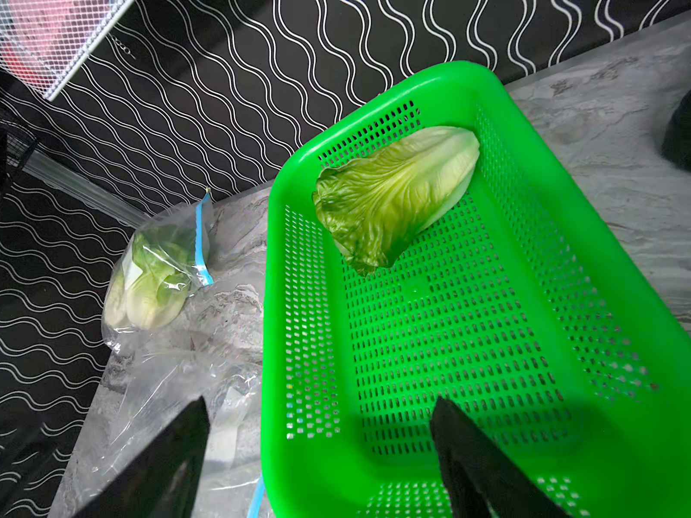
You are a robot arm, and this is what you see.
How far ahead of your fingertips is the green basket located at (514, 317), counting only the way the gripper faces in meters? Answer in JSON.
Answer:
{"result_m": 0.140}
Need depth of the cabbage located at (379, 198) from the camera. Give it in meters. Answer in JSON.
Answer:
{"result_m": 0.266}
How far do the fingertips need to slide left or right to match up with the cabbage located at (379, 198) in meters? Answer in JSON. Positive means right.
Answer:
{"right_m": 0.049}
